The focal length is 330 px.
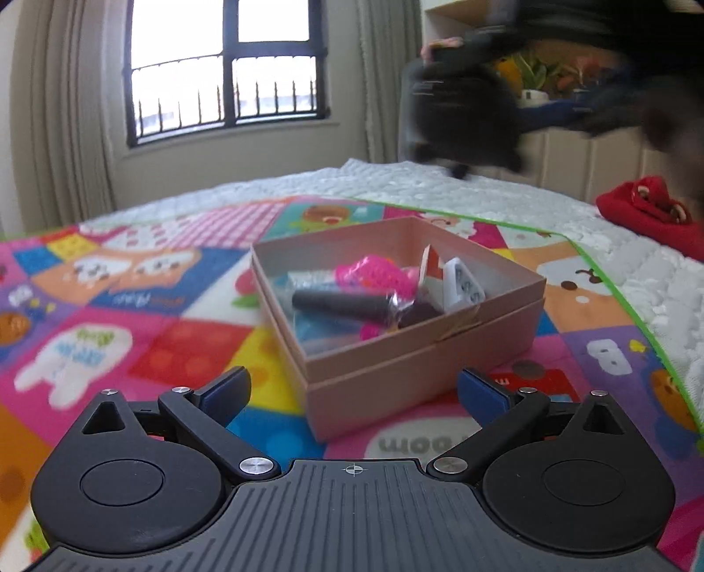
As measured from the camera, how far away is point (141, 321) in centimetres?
31.4

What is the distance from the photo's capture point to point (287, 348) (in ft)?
0.642

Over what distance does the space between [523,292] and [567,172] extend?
97.2cm

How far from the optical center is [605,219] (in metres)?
0.645

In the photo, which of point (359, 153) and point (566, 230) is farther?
point (359, 153)

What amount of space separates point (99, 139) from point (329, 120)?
1539 millimetres

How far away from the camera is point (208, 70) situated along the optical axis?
1.647m

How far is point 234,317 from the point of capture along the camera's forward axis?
0.323 metres

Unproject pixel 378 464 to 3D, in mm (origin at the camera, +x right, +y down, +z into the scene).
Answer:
(6, 37, 61)

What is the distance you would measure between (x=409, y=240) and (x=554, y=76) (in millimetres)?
1325

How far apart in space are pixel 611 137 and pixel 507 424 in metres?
1.098

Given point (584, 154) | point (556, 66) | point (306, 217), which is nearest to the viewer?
point (306, 217)

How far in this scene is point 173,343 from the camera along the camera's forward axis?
10.97 inches

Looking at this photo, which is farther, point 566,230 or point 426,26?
point 426,26

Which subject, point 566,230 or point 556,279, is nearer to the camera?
point 556,279

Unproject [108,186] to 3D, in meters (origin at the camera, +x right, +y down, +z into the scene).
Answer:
(-1.426, -0.591, 1.469)

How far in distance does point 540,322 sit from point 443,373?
148 millimetres

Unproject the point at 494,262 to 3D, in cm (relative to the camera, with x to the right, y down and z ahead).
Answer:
(12.9, -2.3, 27.6)

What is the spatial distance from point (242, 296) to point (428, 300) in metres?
0.221

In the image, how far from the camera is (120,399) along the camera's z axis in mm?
76

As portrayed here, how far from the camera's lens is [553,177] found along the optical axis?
93.4cm

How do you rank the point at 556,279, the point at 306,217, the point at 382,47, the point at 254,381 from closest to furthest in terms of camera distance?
the point at 254,381
the point at 556,279
the point at 306,217
the point at 382,47

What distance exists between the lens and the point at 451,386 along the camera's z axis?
0.711ft
